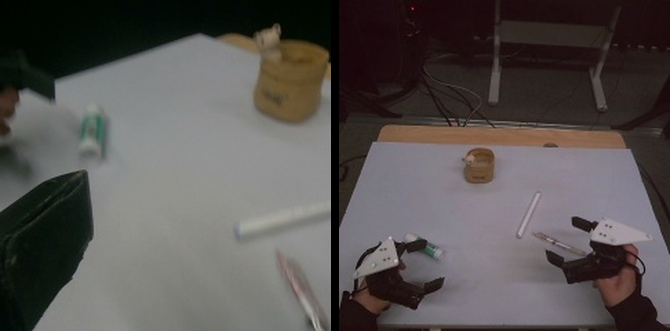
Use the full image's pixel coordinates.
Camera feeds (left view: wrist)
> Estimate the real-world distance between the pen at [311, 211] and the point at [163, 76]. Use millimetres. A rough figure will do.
Around 352 mm.
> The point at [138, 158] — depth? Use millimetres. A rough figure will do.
Around 349 mm.
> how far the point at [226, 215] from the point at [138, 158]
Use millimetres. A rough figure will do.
Around 130 mm.
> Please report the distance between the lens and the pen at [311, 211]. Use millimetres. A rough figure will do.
Around 242 mm.
